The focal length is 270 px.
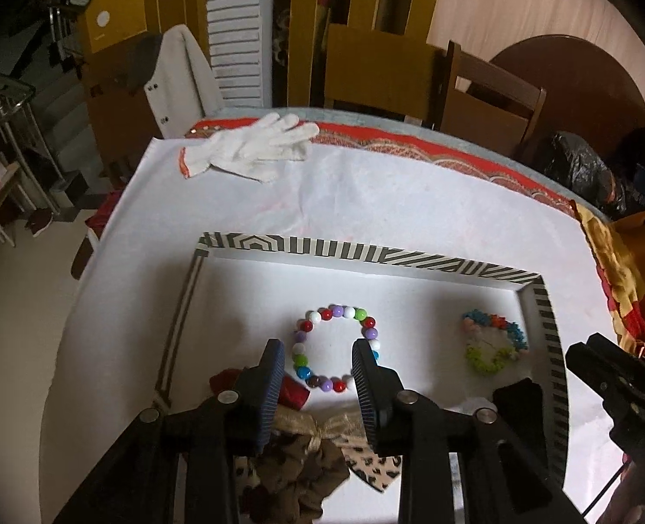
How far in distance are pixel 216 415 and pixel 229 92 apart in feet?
3.343

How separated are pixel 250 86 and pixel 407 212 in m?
0.823

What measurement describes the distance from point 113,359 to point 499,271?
0.358 meters

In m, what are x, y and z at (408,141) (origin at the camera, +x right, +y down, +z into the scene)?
(0.138, -0.195, 0.380)

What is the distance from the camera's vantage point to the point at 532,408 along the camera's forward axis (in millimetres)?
145

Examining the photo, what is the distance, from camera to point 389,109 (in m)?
0.743

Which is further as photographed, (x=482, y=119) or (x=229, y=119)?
(x=482, y=119)

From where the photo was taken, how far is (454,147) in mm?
396

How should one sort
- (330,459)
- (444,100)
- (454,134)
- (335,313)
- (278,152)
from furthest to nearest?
(454,134) > (444,100) > (278,152) > (335,313) > (330,459)

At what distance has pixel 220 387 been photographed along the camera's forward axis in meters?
0.161

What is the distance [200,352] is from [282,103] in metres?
1.053

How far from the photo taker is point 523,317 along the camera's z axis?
8.66 inches

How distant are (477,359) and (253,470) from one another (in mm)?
193

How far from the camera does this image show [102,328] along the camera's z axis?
0.178 m

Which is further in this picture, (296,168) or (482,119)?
(482,119)

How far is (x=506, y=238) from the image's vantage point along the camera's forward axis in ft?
0.940

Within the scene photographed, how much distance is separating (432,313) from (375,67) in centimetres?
76.8

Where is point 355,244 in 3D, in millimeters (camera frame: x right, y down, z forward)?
(25, -14, 203)

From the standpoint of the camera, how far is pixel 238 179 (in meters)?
0.292

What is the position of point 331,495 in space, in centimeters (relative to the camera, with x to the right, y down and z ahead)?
(0.7, 16.0, 13.1)

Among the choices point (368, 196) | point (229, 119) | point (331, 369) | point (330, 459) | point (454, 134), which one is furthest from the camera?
point (454, 134)

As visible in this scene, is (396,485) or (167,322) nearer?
(396,485)

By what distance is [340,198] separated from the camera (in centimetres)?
28.6
